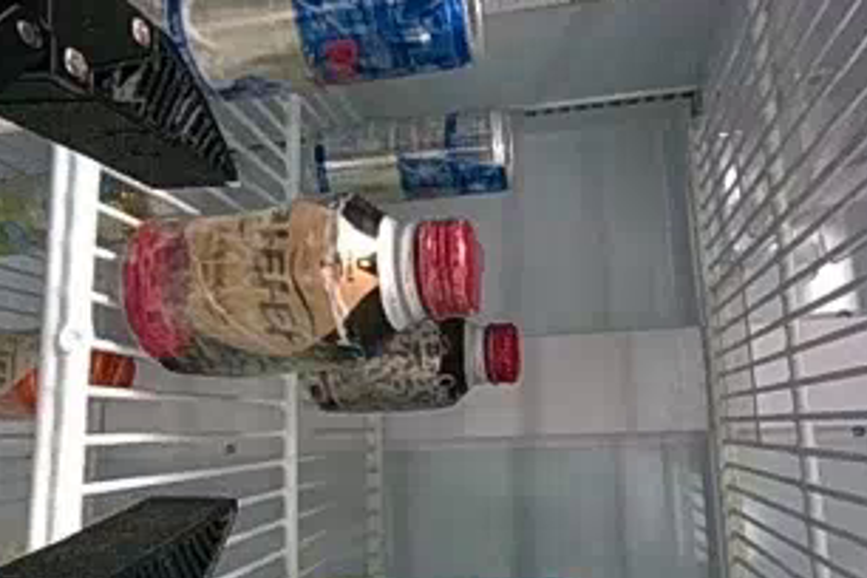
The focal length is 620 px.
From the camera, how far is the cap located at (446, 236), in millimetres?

224 millimetres

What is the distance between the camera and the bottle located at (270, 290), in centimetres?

21.1 centimetres

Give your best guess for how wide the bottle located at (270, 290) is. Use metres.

0.060 metres

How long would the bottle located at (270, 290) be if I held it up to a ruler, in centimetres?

13.0 centimetres

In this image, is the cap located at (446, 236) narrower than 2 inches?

yes

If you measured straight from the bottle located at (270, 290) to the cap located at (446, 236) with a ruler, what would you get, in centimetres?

6.5 centimetres

